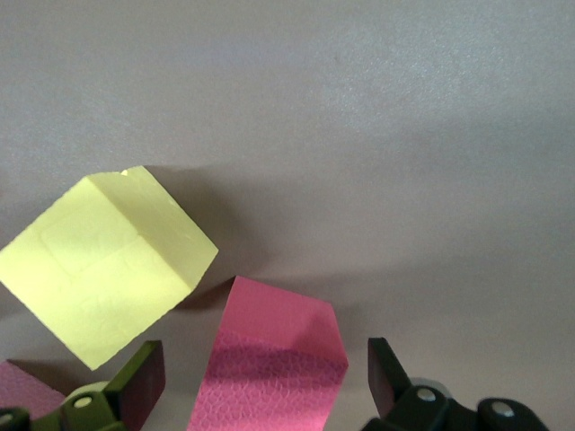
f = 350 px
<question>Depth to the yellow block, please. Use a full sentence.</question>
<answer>The yellow block has a depth from the camera of 13.9 centimetres.</answer>
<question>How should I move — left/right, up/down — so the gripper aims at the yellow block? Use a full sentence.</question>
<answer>In the wrist camera view, aligning the jaws with the yellow block takes a move of 6.1 centimetres left and 4.6 centimetres up.</answer>
